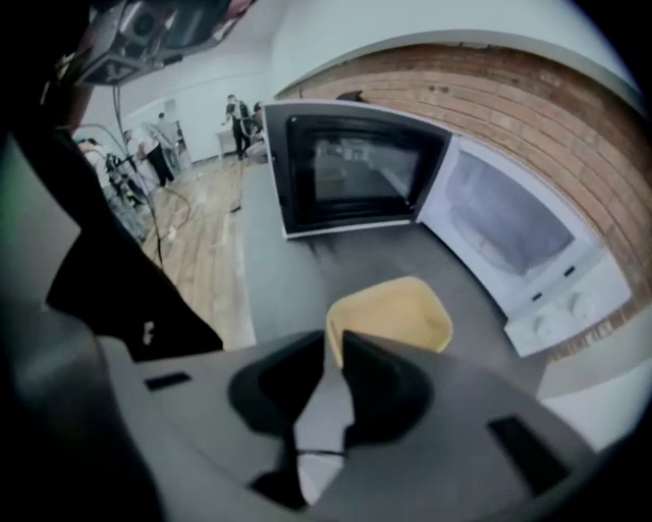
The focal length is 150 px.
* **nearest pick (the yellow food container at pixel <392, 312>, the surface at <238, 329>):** The yellow food container at pixel <392, 312>.
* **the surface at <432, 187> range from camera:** 30.0 centimeters.
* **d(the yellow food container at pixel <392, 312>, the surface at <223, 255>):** 172.5 centimeters.
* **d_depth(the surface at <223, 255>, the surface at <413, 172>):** 116.6 centimeters.
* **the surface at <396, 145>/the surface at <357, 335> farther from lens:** The surface at <396, 145>.
